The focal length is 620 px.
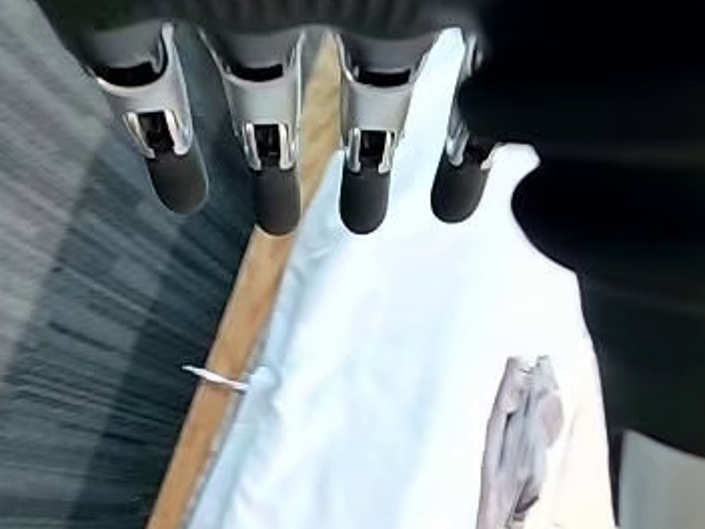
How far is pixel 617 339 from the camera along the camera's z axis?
0.08 m

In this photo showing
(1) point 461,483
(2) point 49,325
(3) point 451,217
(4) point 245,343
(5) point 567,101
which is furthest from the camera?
(2) point 49,325

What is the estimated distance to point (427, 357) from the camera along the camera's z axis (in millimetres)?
592

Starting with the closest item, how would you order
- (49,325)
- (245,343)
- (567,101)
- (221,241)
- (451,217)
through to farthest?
(567,101) → (451,217) → (245,343) → (49,325) → (221,241)

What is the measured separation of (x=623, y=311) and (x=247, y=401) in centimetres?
59.0

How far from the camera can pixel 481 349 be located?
0.59m

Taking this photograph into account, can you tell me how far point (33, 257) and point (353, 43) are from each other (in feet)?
2.52

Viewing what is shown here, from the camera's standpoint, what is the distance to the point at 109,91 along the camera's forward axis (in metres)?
0.13

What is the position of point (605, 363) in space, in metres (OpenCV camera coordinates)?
(0.035, 0.014, 0.086)

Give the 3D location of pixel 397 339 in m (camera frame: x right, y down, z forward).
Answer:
(0.043, 0.073, 0.602)

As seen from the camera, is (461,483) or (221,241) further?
(221,241)

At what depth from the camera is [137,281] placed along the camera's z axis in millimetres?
935

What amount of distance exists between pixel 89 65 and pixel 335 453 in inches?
19.74

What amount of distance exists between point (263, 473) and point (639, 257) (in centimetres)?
55.1

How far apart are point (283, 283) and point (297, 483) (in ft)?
0.73

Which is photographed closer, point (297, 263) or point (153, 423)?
point (297, 263)

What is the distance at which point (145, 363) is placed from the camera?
967 mm

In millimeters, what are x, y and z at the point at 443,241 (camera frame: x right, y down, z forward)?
(90, -21, 633)

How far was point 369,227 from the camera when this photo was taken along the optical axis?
0.18 meters

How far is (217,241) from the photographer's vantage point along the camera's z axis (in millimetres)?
1092

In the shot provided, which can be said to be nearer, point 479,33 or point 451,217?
point 479,33

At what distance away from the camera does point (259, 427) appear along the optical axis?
1.965ft

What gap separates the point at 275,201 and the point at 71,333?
0.77m
